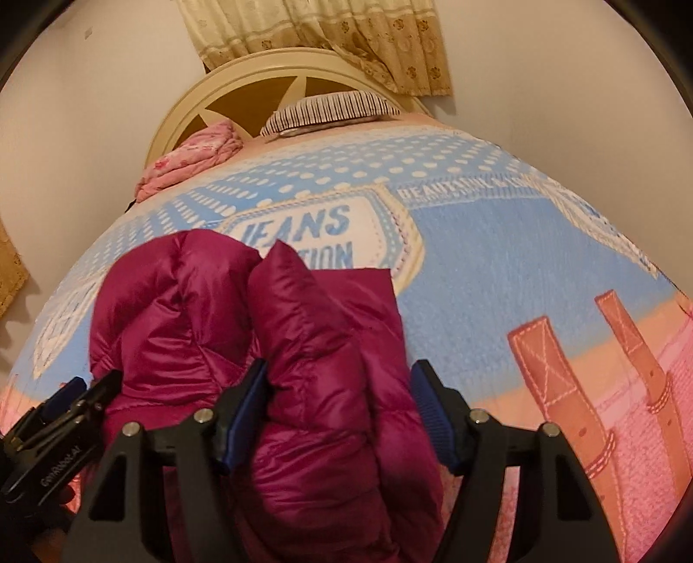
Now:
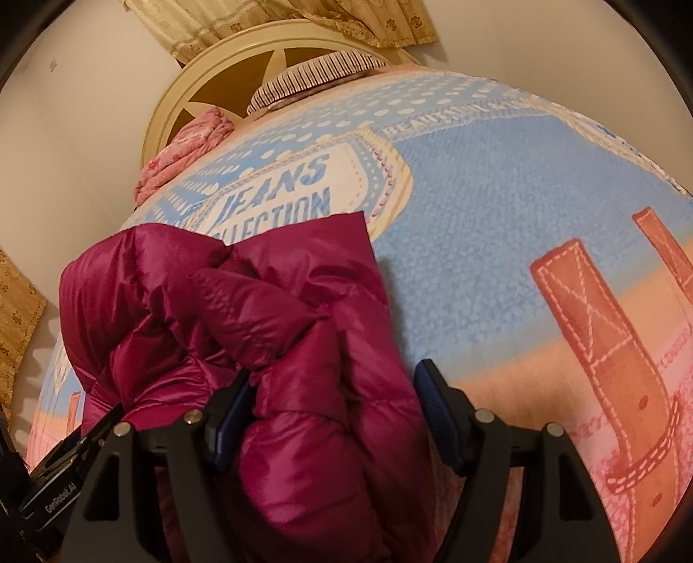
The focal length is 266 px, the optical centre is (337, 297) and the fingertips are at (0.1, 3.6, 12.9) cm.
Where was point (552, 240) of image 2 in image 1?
[527, 316]
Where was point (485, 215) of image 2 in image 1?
[479, 291]
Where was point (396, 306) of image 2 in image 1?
[409, 354]
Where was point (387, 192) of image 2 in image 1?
[403, 257]
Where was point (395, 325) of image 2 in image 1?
[408, 365]
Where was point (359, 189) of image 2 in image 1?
[379, 250]
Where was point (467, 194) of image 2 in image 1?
[467, 271]
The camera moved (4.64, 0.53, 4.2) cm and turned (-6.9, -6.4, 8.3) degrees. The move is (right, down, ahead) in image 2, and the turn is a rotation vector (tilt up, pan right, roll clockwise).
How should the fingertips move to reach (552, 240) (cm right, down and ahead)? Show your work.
In image 1: (527, 316)
Lens distortion: too large to triangulate
Depth by eye ≈ 12.2 cm
Right of the camera ≈ 13.4 cm
Down from the camera ≈ -3.6 cm
From the fingertips = (right, down, depth) - fingertips = (13.4, -3.6, 12.2) - (0.1, 3.6, 12.9) = (13.3, -7.2, -0.7) cm
Between the fingers? no
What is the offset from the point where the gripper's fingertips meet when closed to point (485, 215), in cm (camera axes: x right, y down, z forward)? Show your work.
In image 1: (479, 291)
Lens distortion: noticeable, but triangulation still works here
With the camera's turn undone = (479, 291) rotated by (6.9, 6.4, -8.3) degrees = (517, 233)
Parallax in x = 517 - 485 = 32 px
Pixels from centre = 517 - 337 = 180 px
Depth = (focal length * move right - pixels from centre * move ahead) / parallax = (266 * 4.64 - 180 * 4.2) / 32 = (1234.24 - 756) / 32 = 478.24 / 32 = 14.9 cm
Right of the camera ≈ 9.8 cm
Down from the camera ≈ -5.4 cm
From the fingertips = (right, down, depth) - fingertips = (9.8, -5.4, 14.9) - (0.1, 3.6, 12.9) = (9.7, -9.0, 2.0) cm
Between the fingers? no
